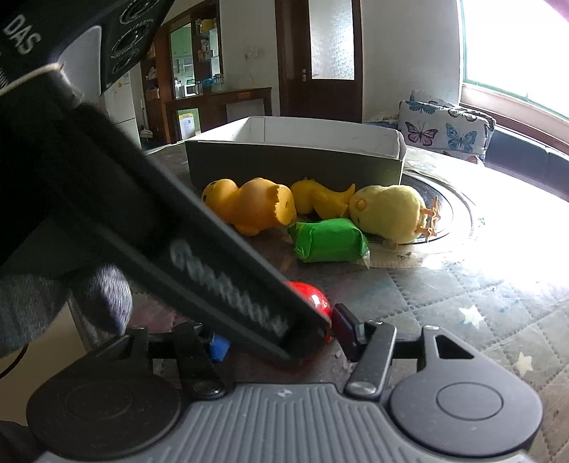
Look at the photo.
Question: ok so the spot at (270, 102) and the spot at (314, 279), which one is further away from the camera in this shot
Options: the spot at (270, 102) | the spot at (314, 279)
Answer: the spot at (270, 102)

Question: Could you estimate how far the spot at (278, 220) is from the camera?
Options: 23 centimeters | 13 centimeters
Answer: 23 centimeters

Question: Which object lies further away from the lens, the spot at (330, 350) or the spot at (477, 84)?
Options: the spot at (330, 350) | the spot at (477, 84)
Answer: the spot at (477, 84)

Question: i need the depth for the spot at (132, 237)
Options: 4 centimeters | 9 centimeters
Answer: 4 centimeters

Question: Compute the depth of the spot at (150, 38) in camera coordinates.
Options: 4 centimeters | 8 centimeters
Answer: 8 centimeters

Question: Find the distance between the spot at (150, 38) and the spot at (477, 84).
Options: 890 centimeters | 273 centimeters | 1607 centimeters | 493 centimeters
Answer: 273 centimeters

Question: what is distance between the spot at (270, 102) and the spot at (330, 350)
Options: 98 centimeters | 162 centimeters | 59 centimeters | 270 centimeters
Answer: 270 centimeters

